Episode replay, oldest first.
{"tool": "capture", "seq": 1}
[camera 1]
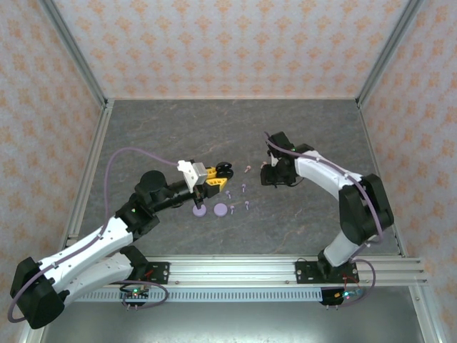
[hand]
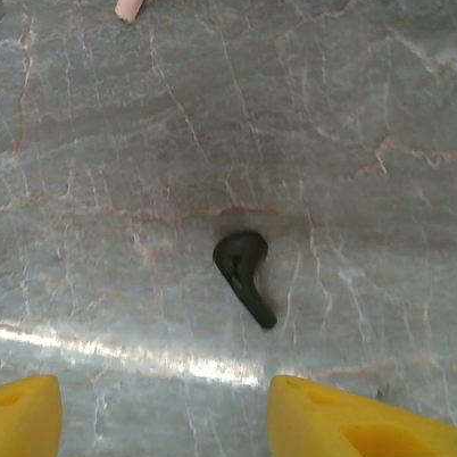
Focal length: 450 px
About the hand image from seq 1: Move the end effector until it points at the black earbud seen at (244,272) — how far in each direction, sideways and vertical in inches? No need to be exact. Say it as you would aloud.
Right one inch, up zero inches
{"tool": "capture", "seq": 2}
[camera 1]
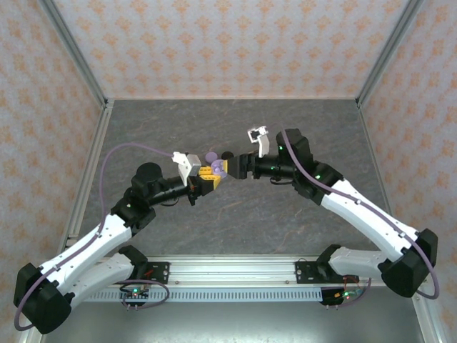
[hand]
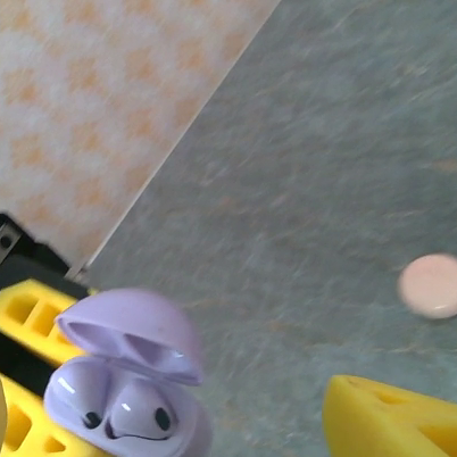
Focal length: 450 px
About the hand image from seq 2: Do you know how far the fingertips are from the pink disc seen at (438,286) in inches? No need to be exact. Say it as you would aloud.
Twelve inches
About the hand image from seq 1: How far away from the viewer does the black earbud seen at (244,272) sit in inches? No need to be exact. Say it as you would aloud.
Five inches
